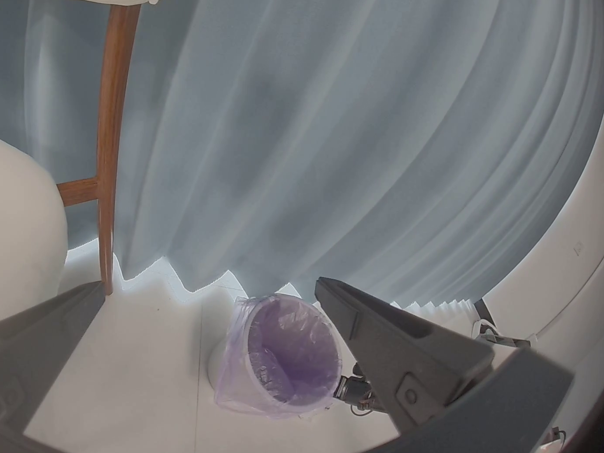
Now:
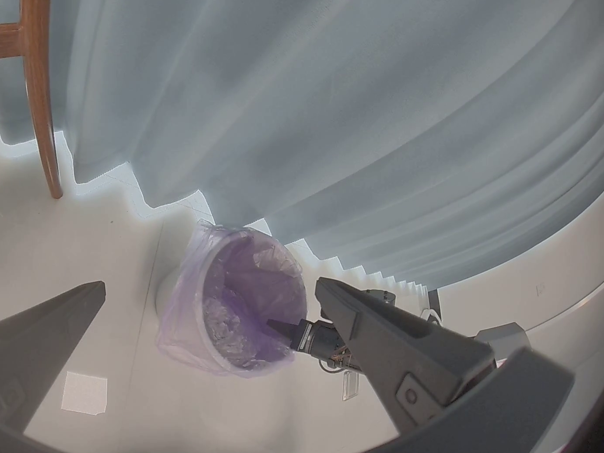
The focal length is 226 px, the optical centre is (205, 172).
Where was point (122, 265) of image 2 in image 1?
[173, 345]
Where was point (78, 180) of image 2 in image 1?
[125, 277]
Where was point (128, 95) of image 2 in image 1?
[165, 208]
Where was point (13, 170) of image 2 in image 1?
[65, 273]
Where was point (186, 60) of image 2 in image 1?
[204, 176]
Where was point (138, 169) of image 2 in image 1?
[175, 261]
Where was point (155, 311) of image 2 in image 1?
[207, 380]
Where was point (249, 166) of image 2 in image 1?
[267, 242]
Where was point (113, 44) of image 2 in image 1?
[155, 178]
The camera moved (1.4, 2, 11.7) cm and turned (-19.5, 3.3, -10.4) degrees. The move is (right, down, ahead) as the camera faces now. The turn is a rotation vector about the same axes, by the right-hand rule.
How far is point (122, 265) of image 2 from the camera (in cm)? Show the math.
In image 1: (173, 345)
Lens distortion: too large to triangulate
Estimated depth ~ 46.7 cm
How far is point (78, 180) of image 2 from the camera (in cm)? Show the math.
In image 1: (125, 277)
Lens distortion: too large to triangulate
Estimated depth ~ 46.1 cm
